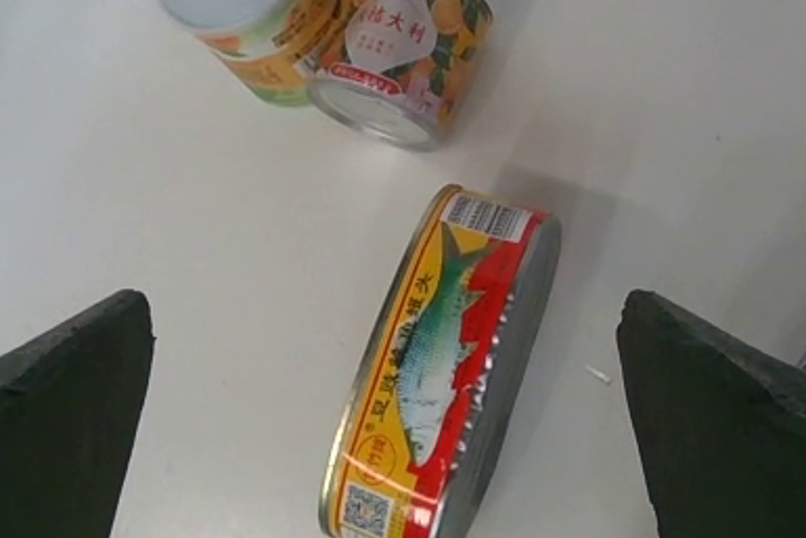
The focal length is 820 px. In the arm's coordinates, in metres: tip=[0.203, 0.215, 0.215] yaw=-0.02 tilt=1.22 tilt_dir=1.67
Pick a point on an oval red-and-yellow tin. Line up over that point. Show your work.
Oval red-and-yellow tin: at (440, 382)
Going straight down, the gripper lands at: (544, 399)
Gap right in the picture ≈ -0.026 m
Gap up in the picture ≈ 0.001 m
Picture right, in the arm's axes = (cos(yaw), sin(yaw)) = (cos(-0.02), sin(-0.02)) = (1.000, -0.020)
Picture up, in the arm's axes = (-sin(yaw), cos(yaw)) = (0.020, 1.000)
Move = gap right × picture right + gap up × picture up = -0.026 × (1.000, -0.020) + 0.001 × (0.020, 1.000) = (-0.026, 0.002) m
New position = tip + move = (0.203, 0.215) + (-0.026, 0.002) = (0.177, 0.217) m
Distance to move = √((-0.026)² + 0.002²) = 0.026 m
Lined up already (within 0.02 m)? 0.026 ≥ 0.02, so no
